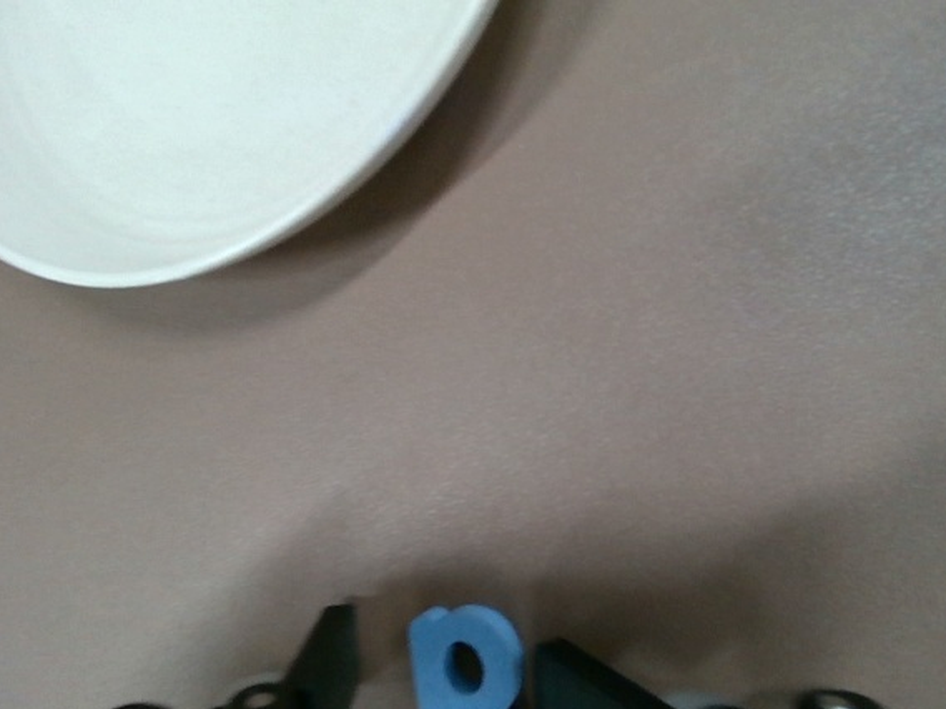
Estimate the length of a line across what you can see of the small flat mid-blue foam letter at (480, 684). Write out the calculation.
True size ≈ 2.4 cm
Endpoints: (415, 691), (522, 680)
Size in the image = √((522 − 415)² + (691 − 680)²) = 108 px
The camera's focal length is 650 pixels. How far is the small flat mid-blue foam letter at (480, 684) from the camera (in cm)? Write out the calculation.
Distance = focal length × true size / size in the image = 650 × 2.4 / 108 = 14.4 cm
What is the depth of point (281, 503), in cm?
16.2
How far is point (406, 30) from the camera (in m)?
0.144
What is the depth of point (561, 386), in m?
0.138
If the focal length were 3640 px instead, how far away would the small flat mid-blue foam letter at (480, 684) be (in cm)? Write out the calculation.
Distance = focal length × true size / size in the image = 3640 × 2.4 / 108 = 80.9 cm
